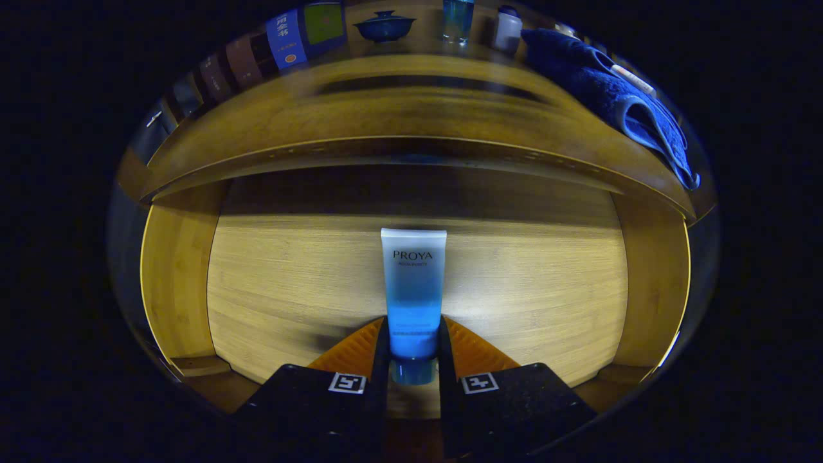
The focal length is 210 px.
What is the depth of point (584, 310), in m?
0.156
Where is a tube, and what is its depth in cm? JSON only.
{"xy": [413, 246], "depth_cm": 11.0}
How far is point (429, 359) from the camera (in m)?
0.115
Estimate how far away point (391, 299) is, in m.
0.116
